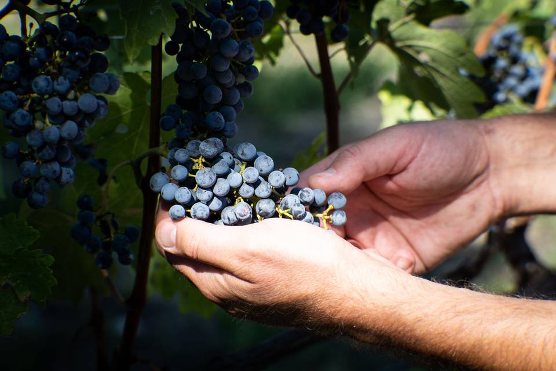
Work out how far the bunch of grapes located at x=241, y=188 is from the camera's viewpoint.
[A] 0.126 meters
[B] 0.063 meters
[C] 0.254 meters
[D] 0.511 meters
Answer: [D] 0.511 meters
Report the depth value at the vine leaf located at x=433, y=64.
[A] 1.389 meters
[B] 0.711 meters
Answer: [B] 0.711 meters
